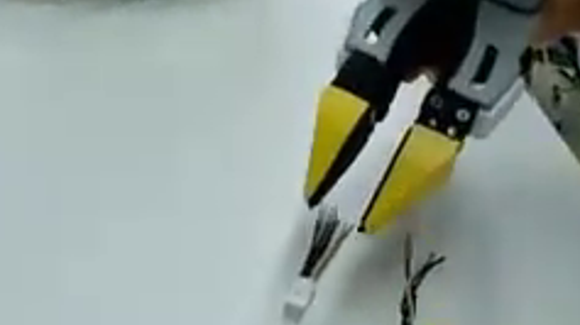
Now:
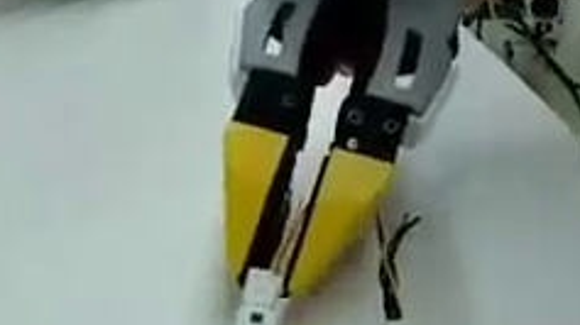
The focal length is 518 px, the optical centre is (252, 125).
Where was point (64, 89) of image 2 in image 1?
[131, 86]
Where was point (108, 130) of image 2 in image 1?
[171, 132]
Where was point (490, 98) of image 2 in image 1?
[527, 148]
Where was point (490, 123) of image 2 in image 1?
[523, 172]
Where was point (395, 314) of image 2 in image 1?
out of view
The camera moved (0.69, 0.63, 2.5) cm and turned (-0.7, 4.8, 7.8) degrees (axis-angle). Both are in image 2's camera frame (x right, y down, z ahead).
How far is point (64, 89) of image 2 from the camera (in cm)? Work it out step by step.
In image 1: (131, 86)
Lens distortion: too large to triangulate
Depth ≈ 35.3 cm
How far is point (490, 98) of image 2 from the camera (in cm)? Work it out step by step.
In image 1: (527, 148)
Lens distortion: too large to triangulate
Depth ≈ 39.6 cm
